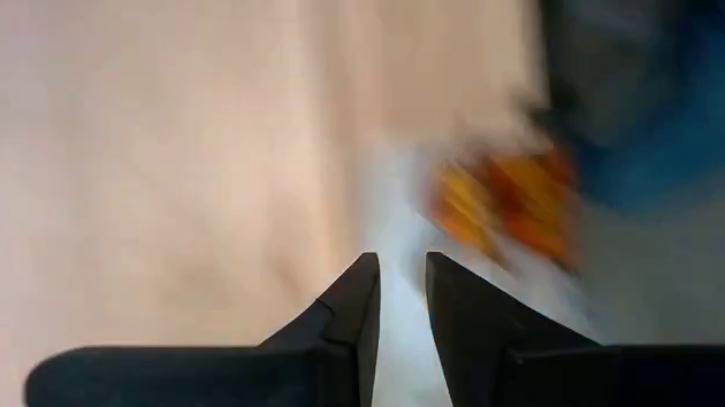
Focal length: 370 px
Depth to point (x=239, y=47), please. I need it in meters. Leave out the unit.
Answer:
0.296
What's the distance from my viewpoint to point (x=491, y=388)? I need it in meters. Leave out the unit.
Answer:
0.062
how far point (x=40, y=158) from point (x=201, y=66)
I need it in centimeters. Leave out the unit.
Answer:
14.4
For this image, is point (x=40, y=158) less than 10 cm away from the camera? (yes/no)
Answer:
no
